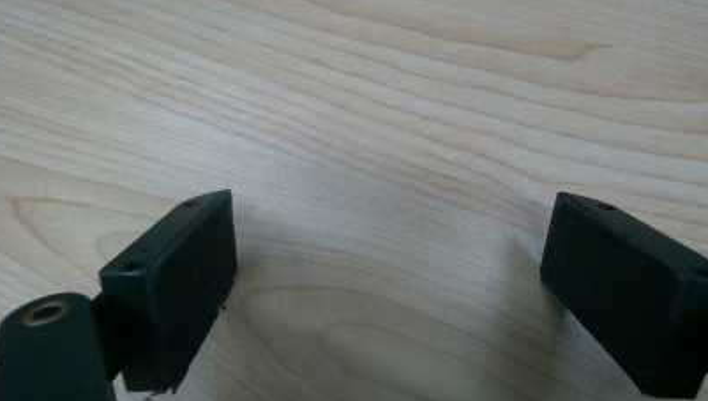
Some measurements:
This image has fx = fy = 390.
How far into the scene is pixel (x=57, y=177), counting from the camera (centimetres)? 11.6 cm.
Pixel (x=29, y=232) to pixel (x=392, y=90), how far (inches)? 4.6 in.
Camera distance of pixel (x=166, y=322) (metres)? 0.063 m.
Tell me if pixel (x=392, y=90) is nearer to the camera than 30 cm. Yep.
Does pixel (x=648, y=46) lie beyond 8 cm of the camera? Yep.
